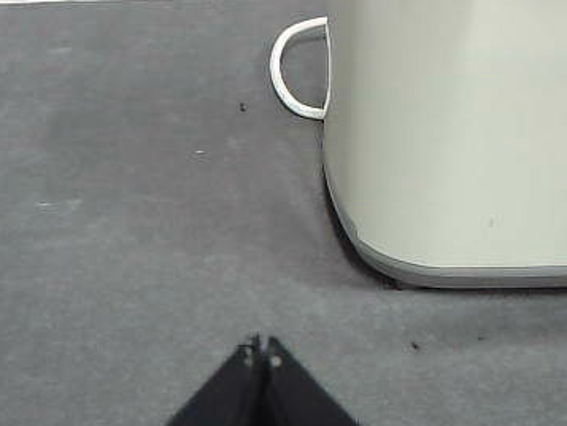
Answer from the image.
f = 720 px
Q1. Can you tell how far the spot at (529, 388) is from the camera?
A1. It's about 11.2 inches away.

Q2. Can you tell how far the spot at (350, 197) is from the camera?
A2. It's about 13.2 inches away.

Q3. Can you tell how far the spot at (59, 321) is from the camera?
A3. It's about 12.8 inches away.

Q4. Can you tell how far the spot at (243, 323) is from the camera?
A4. It's about 12.6 inches away.

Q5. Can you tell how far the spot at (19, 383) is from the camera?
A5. It's about 11.6 inches away.

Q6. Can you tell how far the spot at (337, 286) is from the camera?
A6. It's about 13.4 inches away.

